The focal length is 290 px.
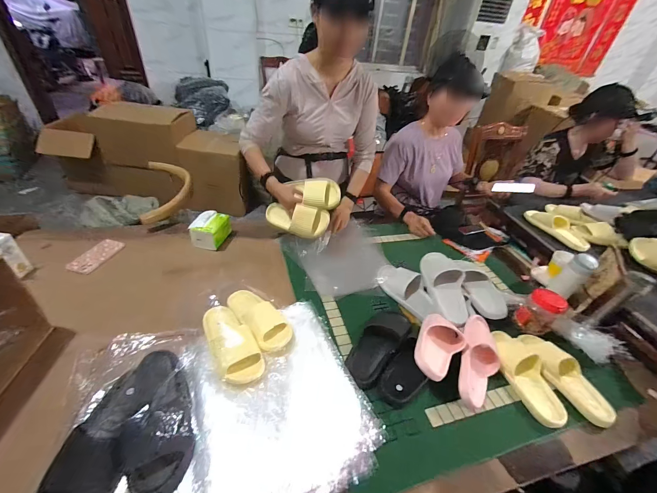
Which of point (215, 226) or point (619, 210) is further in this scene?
point (619, 210)

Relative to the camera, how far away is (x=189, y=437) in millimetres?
568

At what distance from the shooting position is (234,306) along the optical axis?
2.675 ft

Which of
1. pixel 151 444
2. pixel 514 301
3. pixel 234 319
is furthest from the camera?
pixel 514 301

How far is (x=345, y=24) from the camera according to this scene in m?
0.794

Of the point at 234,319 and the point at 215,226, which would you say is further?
the point at 215,226

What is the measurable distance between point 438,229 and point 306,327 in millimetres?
998

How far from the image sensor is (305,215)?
3.381ft

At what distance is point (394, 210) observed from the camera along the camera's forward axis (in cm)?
137.7

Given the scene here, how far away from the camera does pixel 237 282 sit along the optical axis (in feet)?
3.119

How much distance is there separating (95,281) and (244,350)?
1.780ft

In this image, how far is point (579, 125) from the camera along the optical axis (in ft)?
5.080

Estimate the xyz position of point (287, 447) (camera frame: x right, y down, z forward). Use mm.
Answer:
(-82, 403, 576)

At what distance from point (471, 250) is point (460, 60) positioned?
775 mm

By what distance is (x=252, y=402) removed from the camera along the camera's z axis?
63.3 cm

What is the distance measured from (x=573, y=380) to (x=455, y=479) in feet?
1.518

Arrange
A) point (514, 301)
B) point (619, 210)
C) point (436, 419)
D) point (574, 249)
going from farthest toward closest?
point (619, 210) > point (574, 249) > point (514, 301) > point (436, 419)

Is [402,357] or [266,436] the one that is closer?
[266,436]

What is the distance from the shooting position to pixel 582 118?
1.505 metres

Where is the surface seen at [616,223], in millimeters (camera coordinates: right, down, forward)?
(1271, -103, 1263)

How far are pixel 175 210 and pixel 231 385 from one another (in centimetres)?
83.3

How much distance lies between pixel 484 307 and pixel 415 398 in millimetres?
418

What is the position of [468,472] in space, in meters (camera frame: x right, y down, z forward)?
(0.304, 0.490, 0.621)
